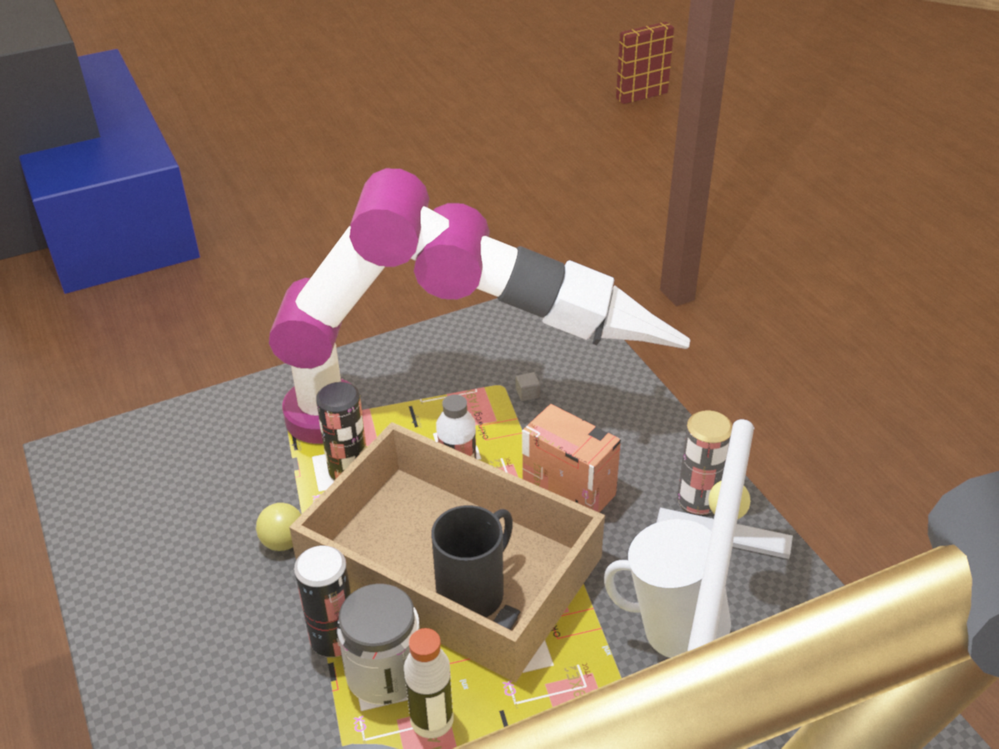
Guess how far the bottle at <428, 685> is from the lens. Round it.
Answer: 4 feet.
Guess how far the mug at <466, 541> is from the lens. Round it.
Answer: 4 feet.
Guess how far the ball at <276, 526> is from the lens. Round it.
Answer: 4 feet.
Guess how far point <943, 436> is from the lens. Round it.
Answer: 8 feet.
Guess how far point <744, 12> is from the lens. Round it.
Answer: 13 feet.
